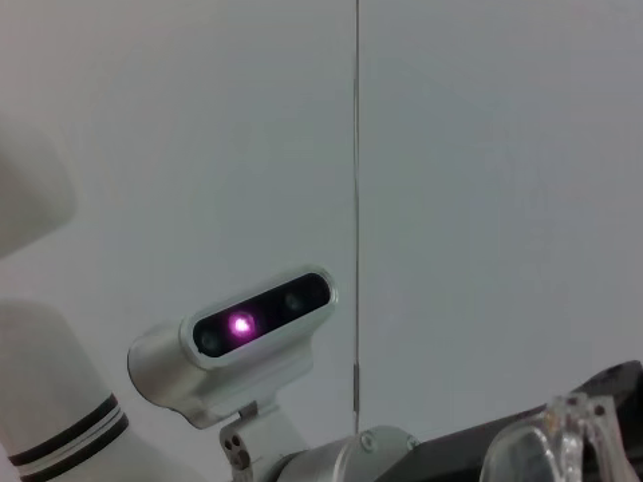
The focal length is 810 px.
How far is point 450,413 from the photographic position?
2.254 ft

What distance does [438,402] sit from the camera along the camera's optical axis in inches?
27.01

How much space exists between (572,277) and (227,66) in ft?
1.119

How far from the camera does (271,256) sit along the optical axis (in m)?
0.675

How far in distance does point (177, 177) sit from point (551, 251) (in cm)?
32.1

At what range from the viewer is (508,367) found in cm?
69.1

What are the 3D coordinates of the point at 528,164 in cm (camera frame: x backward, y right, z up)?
(-69.1, 17.5, 6.5)

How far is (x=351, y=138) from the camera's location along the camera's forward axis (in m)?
0.678

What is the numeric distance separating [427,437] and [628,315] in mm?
202

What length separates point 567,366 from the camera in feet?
2.280

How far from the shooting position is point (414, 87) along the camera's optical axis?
2.239 feet

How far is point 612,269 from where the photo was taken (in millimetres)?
697

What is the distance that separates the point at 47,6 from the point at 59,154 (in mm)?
121

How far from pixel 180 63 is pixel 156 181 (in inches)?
3.87

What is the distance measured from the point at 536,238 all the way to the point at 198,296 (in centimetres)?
28.9

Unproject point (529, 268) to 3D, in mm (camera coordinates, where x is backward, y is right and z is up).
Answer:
(-691, 177, -24)

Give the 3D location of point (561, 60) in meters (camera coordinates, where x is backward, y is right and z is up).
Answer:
(-0.693, 0.202, 0.151)

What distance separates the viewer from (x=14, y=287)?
26.19 inches
